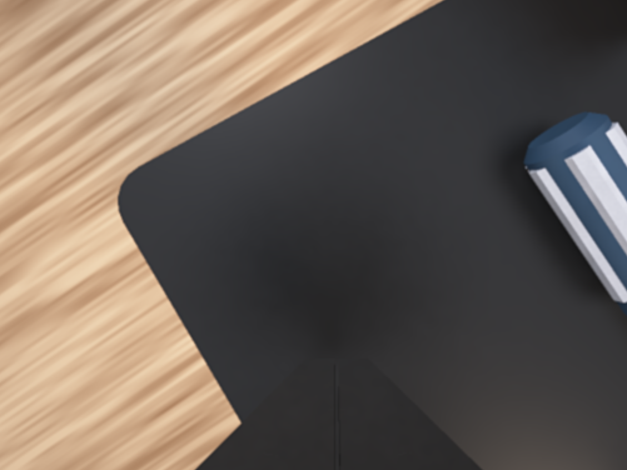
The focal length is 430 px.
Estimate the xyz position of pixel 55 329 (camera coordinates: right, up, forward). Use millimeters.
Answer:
(-73, -27, 127)

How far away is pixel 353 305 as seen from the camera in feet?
0.41

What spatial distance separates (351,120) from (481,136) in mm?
37

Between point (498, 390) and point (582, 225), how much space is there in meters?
0.06

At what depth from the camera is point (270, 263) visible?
0.405ft

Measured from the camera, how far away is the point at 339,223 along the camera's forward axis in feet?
0.40

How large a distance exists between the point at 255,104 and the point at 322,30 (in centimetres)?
2.7

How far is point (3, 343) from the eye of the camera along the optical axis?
12.8 cm

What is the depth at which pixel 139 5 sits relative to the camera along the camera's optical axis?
0.380 feet

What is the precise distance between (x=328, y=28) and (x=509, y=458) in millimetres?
136

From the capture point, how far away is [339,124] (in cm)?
11.8

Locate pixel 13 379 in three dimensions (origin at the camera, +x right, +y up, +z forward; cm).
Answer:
(-8.5, -4.1, 12.9)

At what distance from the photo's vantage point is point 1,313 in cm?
12.7

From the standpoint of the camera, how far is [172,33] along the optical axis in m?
0.12

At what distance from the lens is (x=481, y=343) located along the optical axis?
12.5 centimetres

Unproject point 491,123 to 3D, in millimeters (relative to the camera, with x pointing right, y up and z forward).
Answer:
(50, 32, 117)
